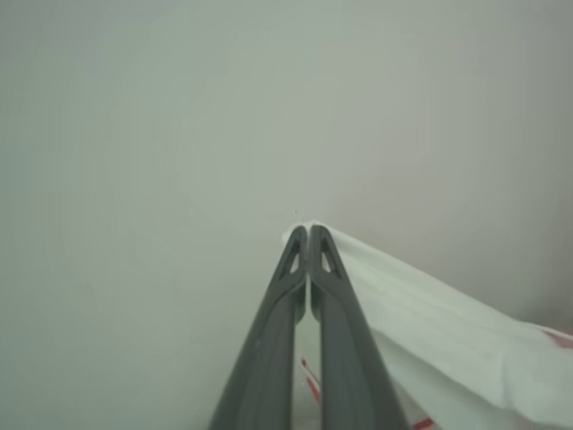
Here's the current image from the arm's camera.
Camera distance of the spot at pixel x=292, y=84?
Approximately 38.7 centimetres.

closer one? the spot at pixel x=224, y=153 / the spot at pixel x=569, y=140
The spot at pixel x=224, y=153.

Camera-to-spot at pixel x=453, y=186 range?
It's roughly 48.4 centimetres from the lens.

Work out how far the spot at pixel x=271, y=117 is from the spot at pixel x=185, y=200.
Straight line: 15.9 centimetres.

What's the depth of the spot at pixel x=271, y=117 in this frame?
Roughly 39.2 centimetres.

Can you measure the spot at pixel x=569, y=140 to the spot at pixel x=73, y=248?
Approximately 84.9 centimetres.

What is the distance between the camera and the spot at pixel x=185, y=200?
I'd estimate 39.7 centimetres.

Guess how far the spot at pixel x=73, y=248 is from the lens.
Approximately 37.8 centimetres.

